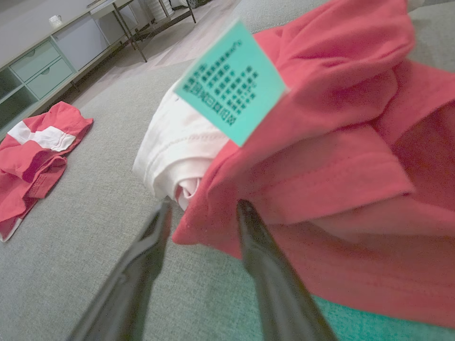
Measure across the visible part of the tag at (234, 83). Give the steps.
Real span: about 2.6 cm
Opposite edges: (206, 118), (262, 50)
Span in the image = sqrt((262 - 206)^2 + (118 - 50)^2) = 88 px
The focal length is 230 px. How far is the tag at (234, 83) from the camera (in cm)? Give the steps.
Depth = focal length * real span / span in the image = 230 * 2.6 / 88 = 6.8 cm
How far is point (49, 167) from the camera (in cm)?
29.3
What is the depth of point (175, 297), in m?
0.134
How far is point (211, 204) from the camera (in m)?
0.099
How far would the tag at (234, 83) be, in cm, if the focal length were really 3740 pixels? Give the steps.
Depth = focal length * real span / span in the image = 3740 * 2.6 / 88 = 110.5 cm
